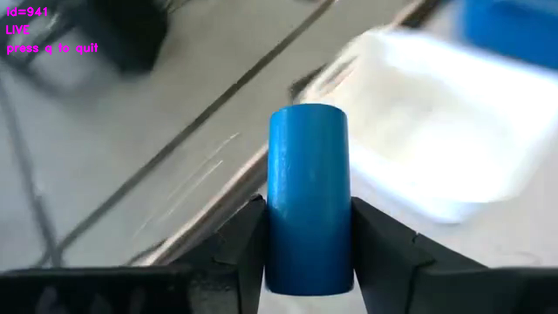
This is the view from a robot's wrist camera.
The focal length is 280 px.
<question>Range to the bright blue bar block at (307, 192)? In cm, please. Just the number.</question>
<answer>9.1</answer>
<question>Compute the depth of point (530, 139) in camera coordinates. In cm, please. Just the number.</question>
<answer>28.8</answer>
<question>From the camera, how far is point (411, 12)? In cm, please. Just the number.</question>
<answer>40.3</answer>
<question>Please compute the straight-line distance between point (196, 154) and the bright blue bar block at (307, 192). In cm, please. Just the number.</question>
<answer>150.9</answer>
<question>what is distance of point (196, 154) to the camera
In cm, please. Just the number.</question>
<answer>152.6</answer>
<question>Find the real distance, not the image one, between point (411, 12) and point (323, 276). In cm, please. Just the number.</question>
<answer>43.8</answer>
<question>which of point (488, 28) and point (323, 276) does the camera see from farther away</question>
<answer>point (488, 28)</answer>
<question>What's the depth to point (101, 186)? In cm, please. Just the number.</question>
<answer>162.8</answer>
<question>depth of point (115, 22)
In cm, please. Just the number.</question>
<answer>169.8</answer>
